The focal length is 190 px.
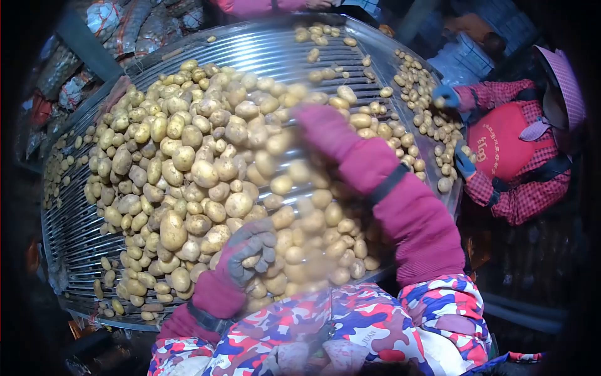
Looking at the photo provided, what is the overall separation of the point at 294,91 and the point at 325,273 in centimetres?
49.2

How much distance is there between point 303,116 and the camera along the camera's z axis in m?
0.35

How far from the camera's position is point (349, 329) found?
14.3cm

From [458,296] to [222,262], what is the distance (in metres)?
0.37

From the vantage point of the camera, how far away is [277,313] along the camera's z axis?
234 mm

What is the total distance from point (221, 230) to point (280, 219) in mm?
134

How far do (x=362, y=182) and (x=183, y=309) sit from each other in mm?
413

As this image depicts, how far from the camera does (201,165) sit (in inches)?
13.65

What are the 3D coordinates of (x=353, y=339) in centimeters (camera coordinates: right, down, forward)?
(4.7, 13.6, 12.9)

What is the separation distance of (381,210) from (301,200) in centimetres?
22.1

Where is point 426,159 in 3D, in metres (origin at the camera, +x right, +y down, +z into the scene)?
(0.455, -0.103, 0.587)

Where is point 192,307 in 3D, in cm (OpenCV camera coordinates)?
(-20.8, 22.8, 27.1)

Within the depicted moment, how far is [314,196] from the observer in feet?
1.51

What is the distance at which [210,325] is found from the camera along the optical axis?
0.26 m

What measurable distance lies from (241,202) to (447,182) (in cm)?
62.0

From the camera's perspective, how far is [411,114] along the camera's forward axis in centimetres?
57.9

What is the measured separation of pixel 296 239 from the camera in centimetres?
42.3

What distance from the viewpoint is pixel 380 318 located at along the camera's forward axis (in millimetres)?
149
